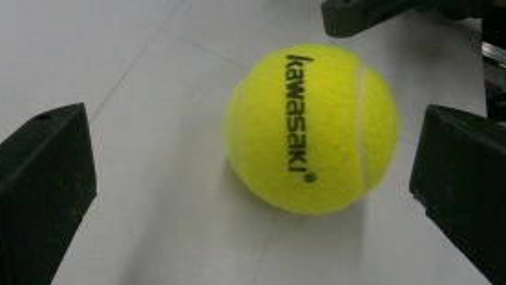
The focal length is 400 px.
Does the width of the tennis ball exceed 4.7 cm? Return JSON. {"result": true}
